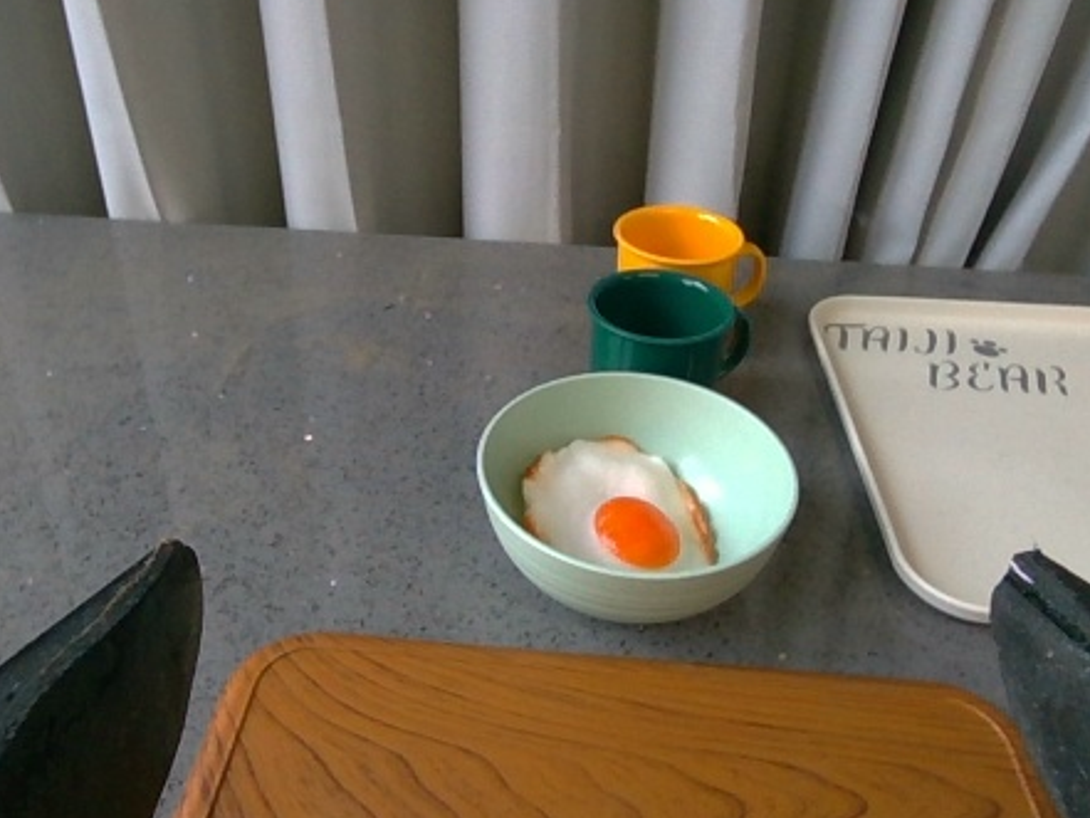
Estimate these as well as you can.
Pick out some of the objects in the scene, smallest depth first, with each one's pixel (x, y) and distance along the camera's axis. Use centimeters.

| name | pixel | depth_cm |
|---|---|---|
| light green bowl | [747, 478] | 43.3 |
| fried egg | [606, 500] | 43.6 |
| green mug | [663, 322] | 53.5 |
| yellow mug | [695, 240] | 63.1 |

